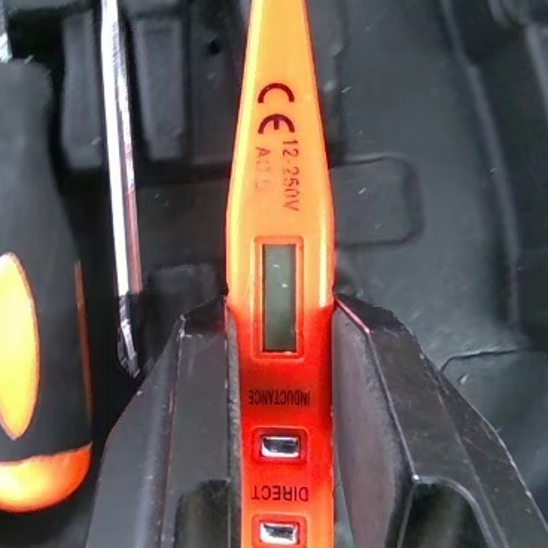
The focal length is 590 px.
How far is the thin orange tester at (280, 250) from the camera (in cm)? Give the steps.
Real span ≈ 1.6 cm
Edge pixels: (227, 250), (332, 250)
Span in pixels = 332 − 227 = 105 px
Depth = focal length × real span ÷ span in pixels = 590 × 1.6 ÷ 105 = 9.0 cm
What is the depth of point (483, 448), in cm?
6.4
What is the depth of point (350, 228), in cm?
12.8
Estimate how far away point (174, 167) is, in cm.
11.9
